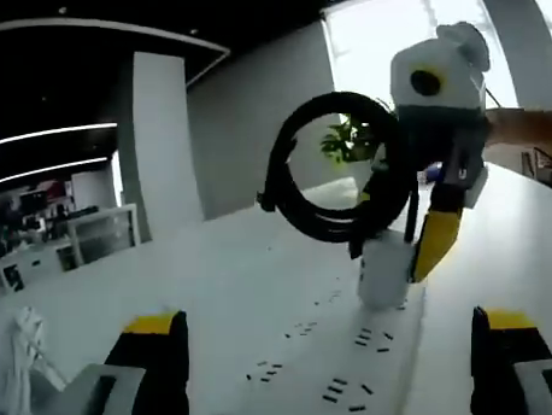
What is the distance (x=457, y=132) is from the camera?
155 mm

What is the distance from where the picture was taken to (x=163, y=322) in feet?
0.30

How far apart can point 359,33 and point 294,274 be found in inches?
101.09

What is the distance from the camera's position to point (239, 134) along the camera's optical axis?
309.9cm

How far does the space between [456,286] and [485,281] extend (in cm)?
3.2

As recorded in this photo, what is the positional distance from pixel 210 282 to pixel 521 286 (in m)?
0.39

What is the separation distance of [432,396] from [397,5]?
2.79 m

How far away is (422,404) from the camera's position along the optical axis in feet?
0.30

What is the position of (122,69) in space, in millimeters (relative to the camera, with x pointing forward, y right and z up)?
(2314, -1930, 1559)

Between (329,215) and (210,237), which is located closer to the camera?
(329,215)

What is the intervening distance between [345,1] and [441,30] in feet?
8.85

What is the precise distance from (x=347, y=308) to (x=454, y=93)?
17.7cm

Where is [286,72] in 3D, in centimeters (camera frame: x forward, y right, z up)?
(254.2, 6.4, 147.2)

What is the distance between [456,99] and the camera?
0.14 m

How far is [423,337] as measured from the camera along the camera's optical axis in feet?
0.48

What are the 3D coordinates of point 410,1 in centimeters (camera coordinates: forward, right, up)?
(159.0, 117.6, 198.5)

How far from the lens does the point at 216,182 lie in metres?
3.52

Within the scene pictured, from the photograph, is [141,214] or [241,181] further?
[241,181]

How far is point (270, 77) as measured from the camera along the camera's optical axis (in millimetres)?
2672

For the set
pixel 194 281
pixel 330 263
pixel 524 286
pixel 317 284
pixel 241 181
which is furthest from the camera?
pixel 241 181

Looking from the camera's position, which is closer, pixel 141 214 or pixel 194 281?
pixel 194 281

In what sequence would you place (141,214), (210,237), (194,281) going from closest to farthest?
(194,281)
(210,237)
(141,214)

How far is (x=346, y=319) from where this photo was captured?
0.16 m
